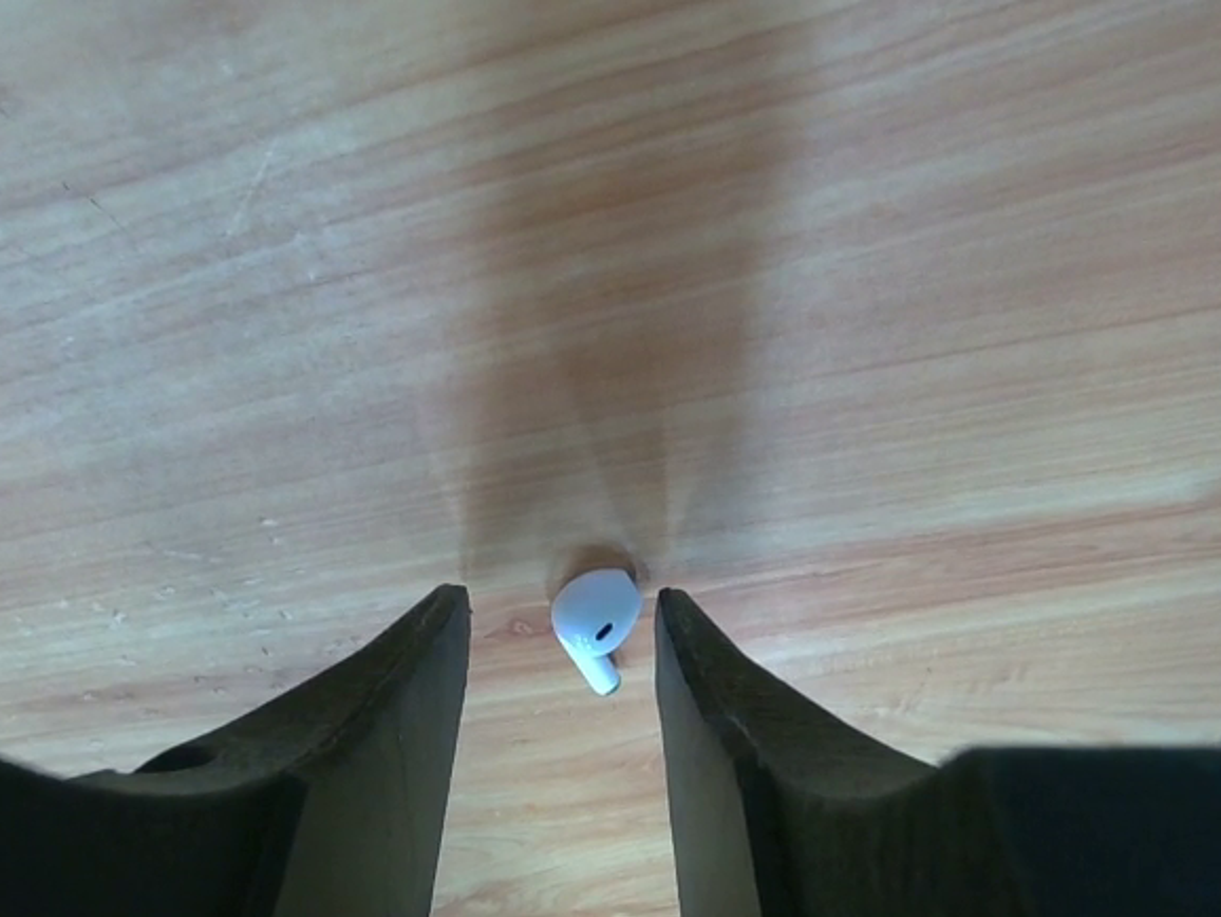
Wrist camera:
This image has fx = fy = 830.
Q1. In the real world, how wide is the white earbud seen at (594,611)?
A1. I'd estimate 1.5 cm.

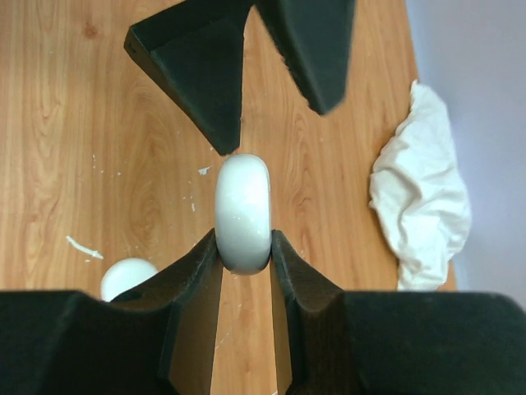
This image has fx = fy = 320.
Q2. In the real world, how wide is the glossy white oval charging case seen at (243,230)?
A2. I'd estimate 1.9 cm.

